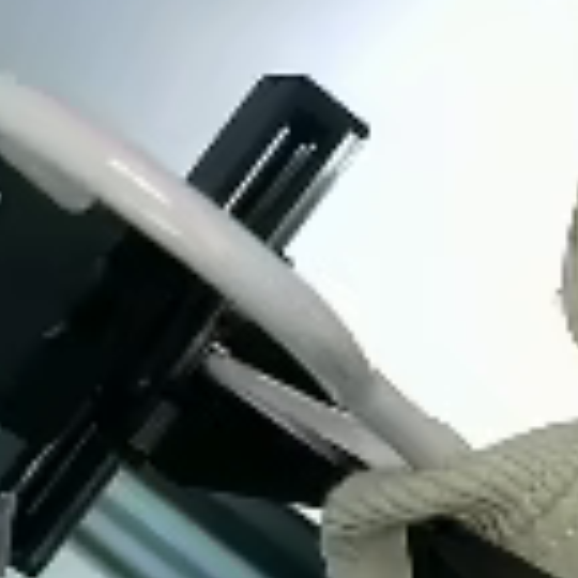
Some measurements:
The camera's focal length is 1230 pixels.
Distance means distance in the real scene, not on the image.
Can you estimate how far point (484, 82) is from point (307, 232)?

3.6 inches

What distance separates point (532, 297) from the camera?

18.0 inches

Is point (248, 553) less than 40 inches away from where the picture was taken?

Yes

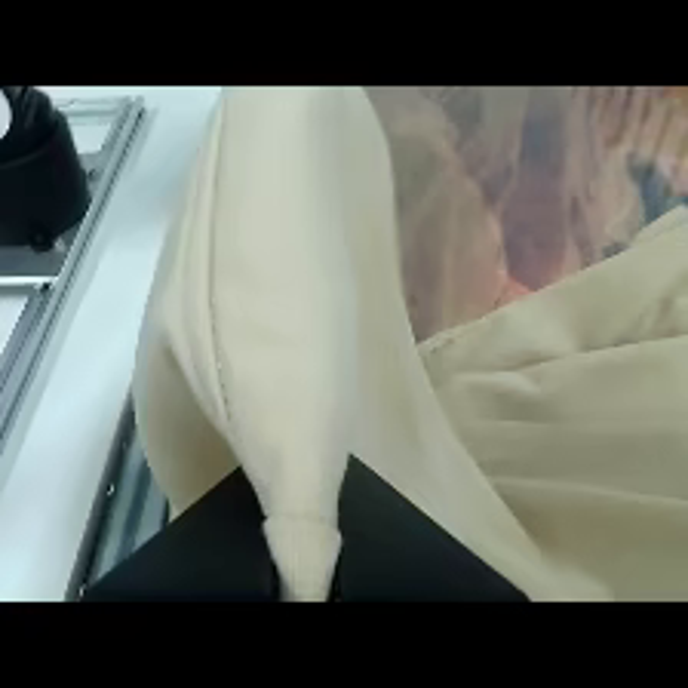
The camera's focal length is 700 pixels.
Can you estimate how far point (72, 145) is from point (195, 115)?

8.1 inches

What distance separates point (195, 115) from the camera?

30.0 inches

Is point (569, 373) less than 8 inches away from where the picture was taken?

No

